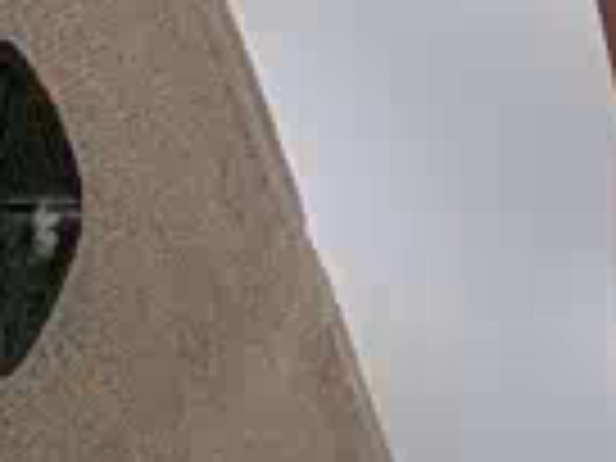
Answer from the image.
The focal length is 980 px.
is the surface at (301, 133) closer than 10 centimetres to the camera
No.
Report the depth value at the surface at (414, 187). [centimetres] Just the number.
36.7
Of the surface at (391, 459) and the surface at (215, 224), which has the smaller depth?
surface at (215, 224)
